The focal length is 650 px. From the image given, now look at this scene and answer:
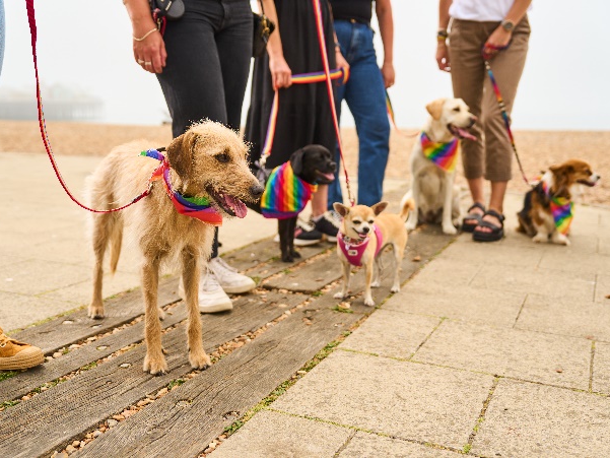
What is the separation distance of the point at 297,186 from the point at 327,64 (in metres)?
0.94

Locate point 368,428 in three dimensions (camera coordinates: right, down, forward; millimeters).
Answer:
(238, 742, 2412)

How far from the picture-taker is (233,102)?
4030 mm

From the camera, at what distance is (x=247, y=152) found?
2.88 m

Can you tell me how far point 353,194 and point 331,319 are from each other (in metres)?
5.40

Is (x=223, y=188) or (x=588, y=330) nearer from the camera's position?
(x=223, y=188)

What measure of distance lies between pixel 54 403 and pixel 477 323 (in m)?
2.30

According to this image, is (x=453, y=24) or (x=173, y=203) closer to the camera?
(x=173, y=203)

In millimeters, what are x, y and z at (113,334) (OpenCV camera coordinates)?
(-1016, 559, 3399)

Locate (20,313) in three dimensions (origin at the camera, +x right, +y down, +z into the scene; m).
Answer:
(-1.65, 0.49, 3.71)

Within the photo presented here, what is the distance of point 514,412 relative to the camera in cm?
257

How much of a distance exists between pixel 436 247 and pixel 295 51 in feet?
6.93

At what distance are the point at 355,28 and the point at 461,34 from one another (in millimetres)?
1131

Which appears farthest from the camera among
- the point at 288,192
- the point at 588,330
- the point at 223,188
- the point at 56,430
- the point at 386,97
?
the point at 386,97

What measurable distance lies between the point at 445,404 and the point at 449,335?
35.0 inches

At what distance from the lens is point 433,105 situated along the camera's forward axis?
6109mm

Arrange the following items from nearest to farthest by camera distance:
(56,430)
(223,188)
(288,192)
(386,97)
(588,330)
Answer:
(56,430), (223,188), (588,330), (288,192), (386,97)

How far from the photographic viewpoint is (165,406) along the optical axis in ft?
8.43

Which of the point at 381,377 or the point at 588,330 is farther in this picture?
the point at 588,330

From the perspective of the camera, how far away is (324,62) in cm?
487

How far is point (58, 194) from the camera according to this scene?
8.85 metres

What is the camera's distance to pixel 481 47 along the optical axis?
605 centimetres

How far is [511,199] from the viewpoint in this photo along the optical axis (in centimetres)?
888
